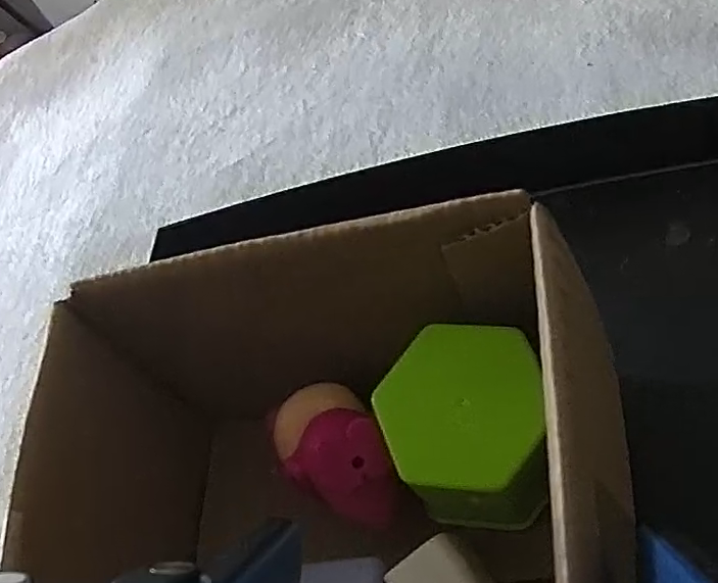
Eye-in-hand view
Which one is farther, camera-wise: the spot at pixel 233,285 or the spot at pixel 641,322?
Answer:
spot at pixel 641,322
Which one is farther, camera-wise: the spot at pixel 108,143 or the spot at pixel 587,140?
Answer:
spot at pixel 108,143
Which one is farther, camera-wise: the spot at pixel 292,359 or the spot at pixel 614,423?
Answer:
spot at pixel 292,359
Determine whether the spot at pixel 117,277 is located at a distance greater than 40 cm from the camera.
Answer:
Nope
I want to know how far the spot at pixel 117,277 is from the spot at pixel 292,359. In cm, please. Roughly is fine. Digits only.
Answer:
6
